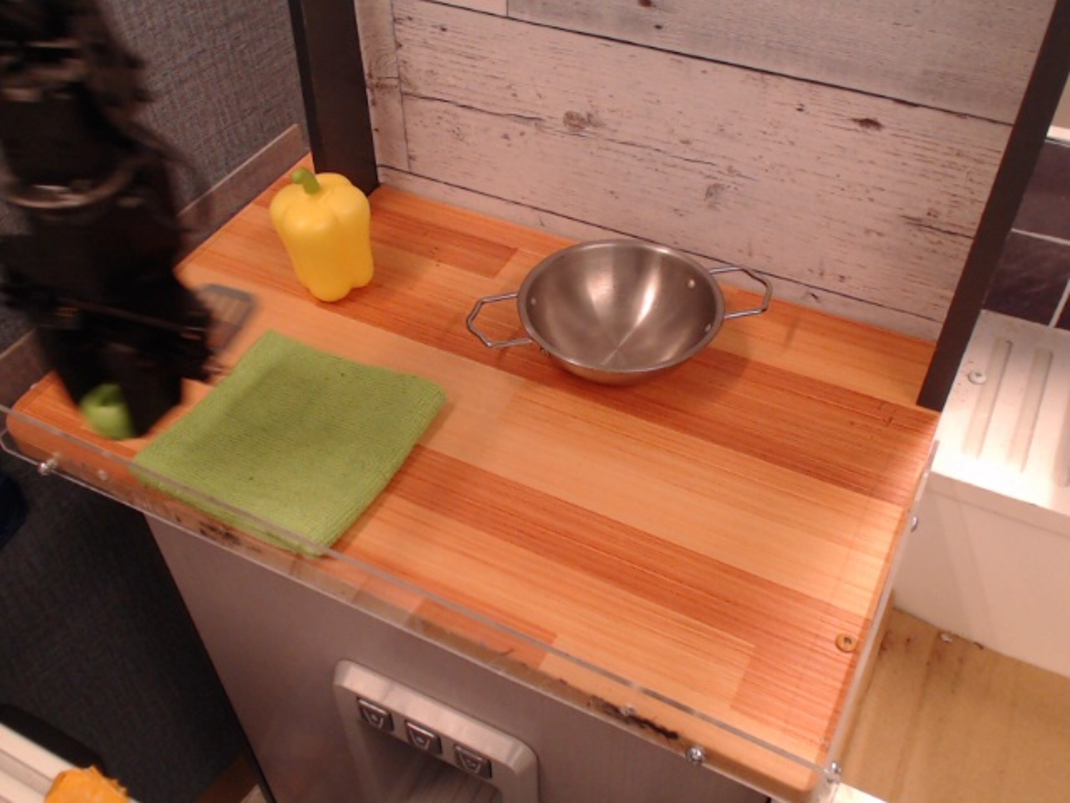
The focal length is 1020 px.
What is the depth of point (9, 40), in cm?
32.5
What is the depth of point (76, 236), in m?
0.336
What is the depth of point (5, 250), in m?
0.376
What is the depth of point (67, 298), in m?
0.357
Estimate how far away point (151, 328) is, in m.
0.364
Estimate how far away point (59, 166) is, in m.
0.322
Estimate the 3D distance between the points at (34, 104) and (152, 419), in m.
0.124
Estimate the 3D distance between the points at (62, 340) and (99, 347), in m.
0.020
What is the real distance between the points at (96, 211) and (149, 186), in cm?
2.5
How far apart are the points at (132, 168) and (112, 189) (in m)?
0.016
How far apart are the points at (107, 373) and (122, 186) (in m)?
0.096
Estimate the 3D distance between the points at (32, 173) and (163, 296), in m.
0.058
